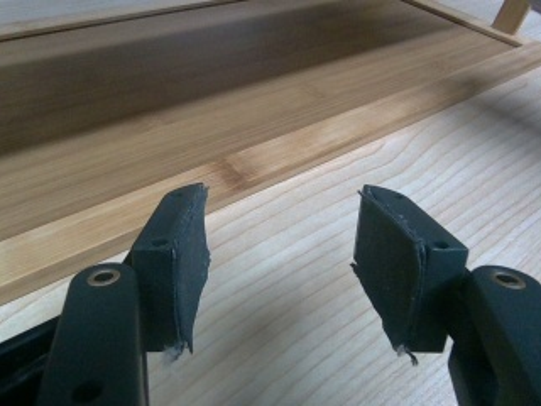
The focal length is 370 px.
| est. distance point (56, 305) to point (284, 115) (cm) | 15 |
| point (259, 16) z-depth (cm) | 31 |
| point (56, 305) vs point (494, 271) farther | point (56, 305) |
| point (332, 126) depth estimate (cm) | 20 |
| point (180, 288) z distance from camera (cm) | 8 |
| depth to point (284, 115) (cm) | 21 |
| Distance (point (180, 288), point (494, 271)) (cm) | 6 |
